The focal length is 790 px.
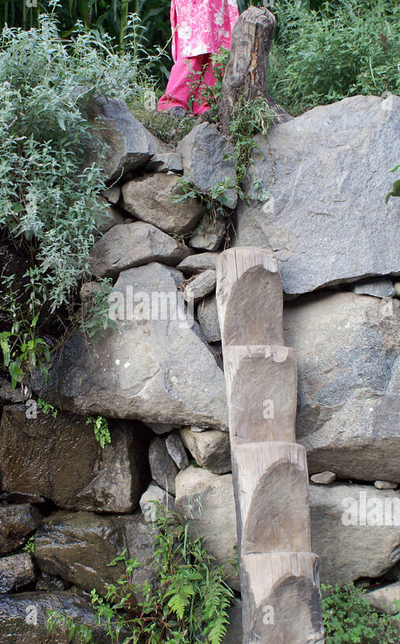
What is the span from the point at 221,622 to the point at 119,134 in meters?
2.60

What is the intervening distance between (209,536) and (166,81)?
393cm

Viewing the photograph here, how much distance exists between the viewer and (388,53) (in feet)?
16.0

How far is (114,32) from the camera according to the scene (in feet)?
21.0

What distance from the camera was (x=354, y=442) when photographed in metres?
4.04

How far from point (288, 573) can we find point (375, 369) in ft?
3.97

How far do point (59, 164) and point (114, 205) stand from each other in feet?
1.61

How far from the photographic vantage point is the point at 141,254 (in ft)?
14.2

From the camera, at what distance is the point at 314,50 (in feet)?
16.2

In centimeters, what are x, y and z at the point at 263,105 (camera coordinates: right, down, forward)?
(34, -117, 437)

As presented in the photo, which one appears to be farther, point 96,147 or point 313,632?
point 96,147

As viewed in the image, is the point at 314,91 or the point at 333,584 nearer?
the point at 333,584

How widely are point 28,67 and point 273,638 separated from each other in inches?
120

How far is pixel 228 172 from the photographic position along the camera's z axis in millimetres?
4426

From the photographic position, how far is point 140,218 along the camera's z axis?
4459 millimetres

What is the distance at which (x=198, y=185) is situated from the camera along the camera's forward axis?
14.2 ft

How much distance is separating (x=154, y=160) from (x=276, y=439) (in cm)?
170

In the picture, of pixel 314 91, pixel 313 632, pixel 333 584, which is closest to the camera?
pixel 313 632

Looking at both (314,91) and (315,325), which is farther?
(314,91)

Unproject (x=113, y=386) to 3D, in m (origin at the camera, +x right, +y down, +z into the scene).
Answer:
(-0.45, 0.34, 4.10)

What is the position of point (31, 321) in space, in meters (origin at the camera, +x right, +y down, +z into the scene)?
(-0.88, 0.00, 4.08)

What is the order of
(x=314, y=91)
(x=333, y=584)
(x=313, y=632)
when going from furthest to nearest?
(x=314, y=91), (x=333, y=584), (x=313, y=632)

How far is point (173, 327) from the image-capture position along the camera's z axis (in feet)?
13.7
